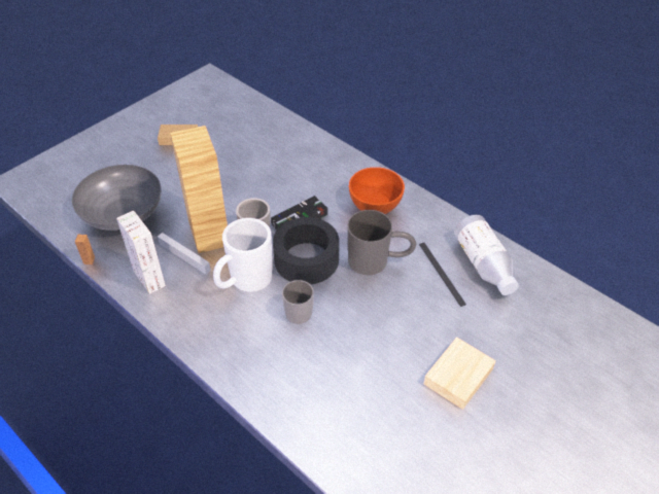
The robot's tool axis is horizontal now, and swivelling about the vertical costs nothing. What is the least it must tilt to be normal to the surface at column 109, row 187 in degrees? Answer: around 57°
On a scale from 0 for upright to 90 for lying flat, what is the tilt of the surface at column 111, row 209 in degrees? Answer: around 89°
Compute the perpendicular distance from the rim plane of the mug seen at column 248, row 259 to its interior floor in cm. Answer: around 10 cm
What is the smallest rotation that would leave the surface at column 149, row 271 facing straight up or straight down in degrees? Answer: around 89°
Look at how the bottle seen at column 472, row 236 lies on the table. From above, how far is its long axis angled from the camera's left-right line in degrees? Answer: around 71°
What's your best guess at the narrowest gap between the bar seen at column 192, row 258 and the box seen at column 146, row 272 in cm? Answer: around 4 cm
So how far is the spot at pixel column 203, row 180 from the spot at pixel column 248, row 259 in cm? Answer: around 14 cm
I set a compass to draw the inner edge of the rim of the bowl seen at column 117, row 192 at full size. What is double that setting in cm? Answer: around 15 cm
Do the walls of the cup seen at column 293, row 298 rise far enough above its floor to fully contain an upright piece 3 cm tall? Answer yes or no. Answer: yes
